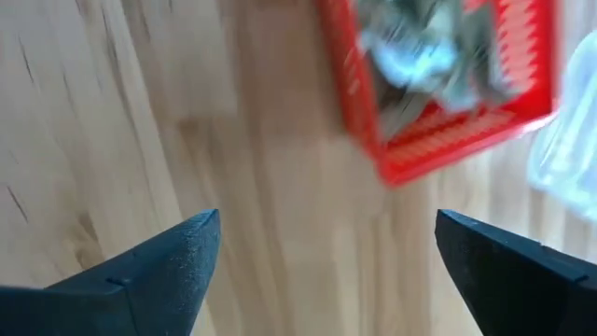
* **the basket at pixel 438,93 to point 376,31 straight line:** 4.9 centimetres.
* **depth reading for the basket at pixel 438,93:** 16.9 centimetres.
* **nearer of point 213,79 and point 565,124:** Point 213,79.
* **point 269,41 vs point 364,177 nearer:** Point 269,41.
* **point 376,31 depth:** 15.9 centimetres.
